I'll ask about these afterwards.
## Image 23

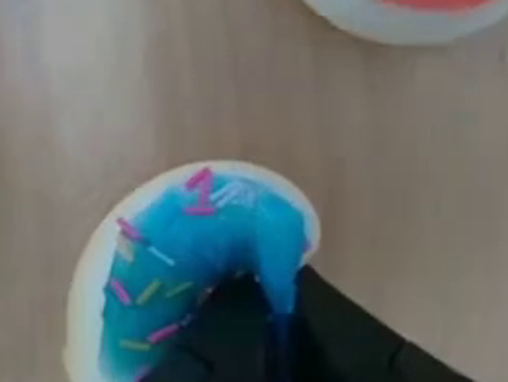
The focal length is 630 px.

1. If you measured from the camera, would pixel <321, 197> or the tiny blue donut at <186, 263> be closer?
the tiny blue donut at <186, 263>
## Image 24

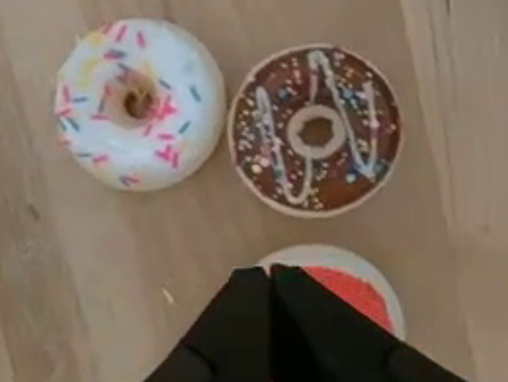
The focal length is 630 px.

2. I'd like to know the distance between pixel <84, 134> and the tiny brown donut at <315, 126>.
6.4cm
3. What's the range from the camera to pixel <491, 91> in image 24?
19.6cm
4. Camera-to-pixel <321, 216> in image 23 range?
12.4cm
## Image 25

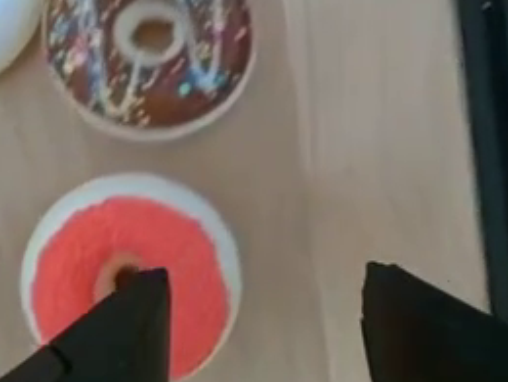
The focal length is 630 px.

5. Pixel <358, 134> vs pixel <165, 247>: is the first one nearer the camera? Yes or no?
no
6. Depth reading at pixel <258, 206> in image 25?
16.3cm
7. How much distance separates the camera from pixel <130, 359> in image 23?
9.9cm
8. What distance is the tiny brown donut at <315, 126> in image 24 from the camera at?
17.8cm
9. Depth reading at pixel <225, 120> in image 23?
11.8cm
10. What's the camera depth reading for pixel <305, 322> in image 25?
16.7cm
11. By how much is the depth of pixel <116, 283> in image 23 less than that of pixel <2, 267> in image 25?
5.3cm
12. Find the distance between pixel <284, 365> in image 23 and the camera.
9.2cm
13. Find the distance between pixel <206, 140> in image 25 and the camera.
16.0cm
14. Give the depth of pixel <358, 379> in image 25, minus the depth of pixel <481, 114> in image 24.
-2.6cm
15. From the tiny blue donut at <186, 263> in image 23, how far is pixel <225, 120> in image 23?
3.2cm
